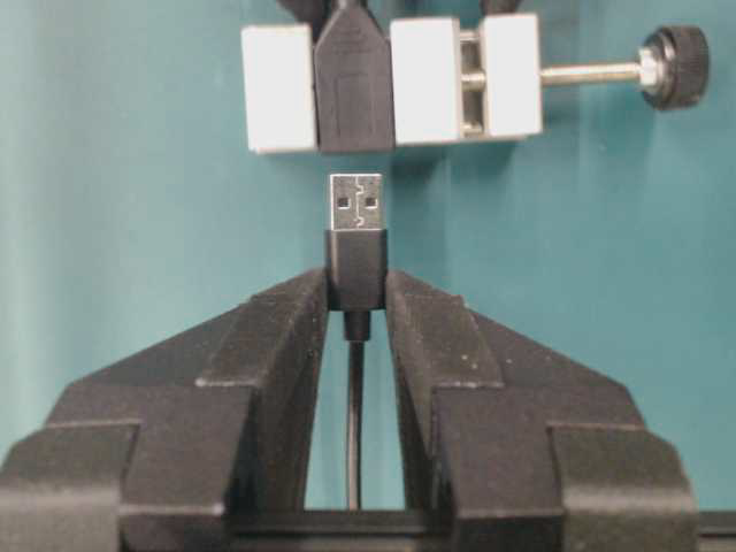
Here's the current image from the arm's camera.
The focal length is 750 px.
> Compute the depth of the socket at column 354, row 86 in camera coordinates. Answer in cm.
18.9cm.
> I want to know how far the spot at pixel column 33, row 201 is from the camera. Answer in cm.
21.6cm.
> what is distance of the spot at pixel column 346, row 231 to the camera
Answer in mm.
175mm.
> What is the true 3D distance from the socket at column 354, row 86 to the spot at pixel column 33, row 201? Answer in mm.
100mm.
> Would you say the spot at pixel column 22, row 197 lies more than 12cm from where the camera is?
Yep.
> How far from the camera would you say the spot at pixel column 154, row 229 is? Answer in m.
0.219m.
